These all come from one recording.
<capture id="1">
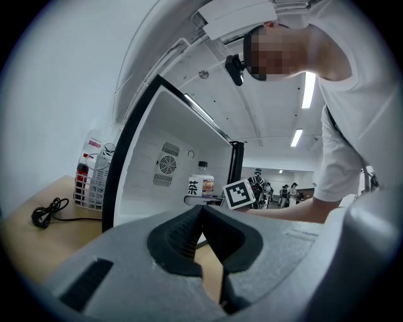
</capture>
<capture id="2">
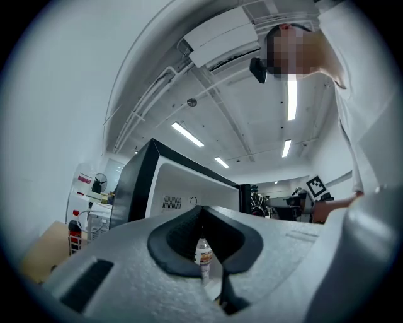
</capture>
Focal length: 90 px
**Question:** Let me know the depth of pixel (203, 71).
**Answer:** Close to 59.7 inches.

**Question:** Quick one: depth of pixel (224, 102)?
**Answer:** Roughly 91.4 inches.

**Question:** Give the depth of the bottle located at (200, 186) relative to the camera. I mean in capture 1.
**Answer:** Looks like 10.8 inches.

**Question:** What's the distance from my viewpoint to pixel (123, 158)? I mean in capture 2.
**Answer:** 170.8 inches, roughly.

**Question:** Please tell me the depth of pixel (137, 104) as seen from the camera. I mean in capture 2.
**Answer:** Looks like 65.9 inches.

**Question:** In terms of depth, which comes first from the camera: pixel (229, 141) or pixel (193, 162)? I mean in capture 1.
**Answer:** Pixel (229, 141) is nearer.

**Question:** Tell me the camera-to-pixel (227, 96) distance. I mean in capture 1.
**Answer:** That's 103.0 inches.

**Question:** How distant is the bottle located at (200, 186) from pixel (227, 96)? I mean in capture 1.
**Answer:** Just about 127.2 inches.

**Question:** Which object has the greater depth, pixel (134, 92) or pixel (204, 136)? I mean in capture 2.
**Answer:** Pixel (204, 136) lies farther out.

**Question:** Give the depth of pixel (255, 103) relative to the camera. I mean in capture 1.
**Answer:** Around 98.5 inches.

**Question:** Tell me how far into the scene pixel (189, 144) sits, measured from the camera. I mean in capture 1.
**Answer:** Roughly 20.1 inches.

